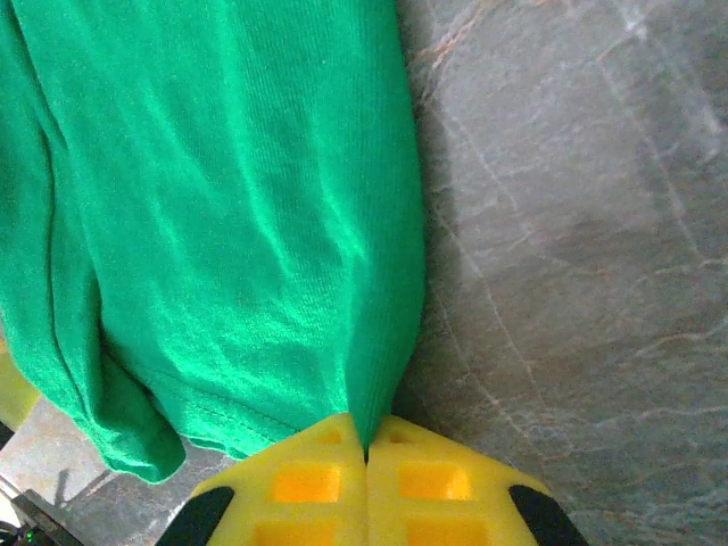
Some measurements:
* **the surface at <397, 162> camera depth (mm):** 75
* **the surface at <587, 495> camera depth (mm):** 74
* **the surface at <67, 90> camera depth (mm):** 126
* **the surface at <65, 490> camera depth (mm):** 326
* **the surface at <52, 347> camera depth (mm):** 160
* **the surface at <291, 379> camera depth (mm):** 104
